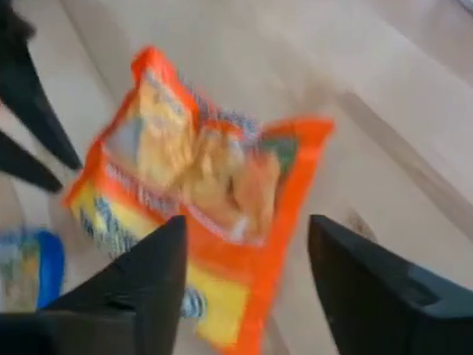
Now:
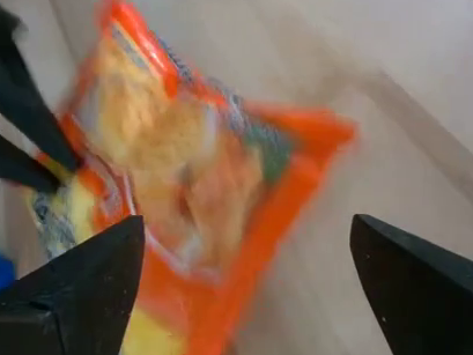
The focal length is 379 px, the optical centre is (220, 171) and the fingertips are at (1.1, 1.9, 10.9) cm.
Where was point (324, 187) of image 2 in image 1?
[318, 170]
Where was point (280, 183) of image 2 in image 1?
[292, 169]
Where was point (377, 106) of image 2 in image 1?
[345, 113]
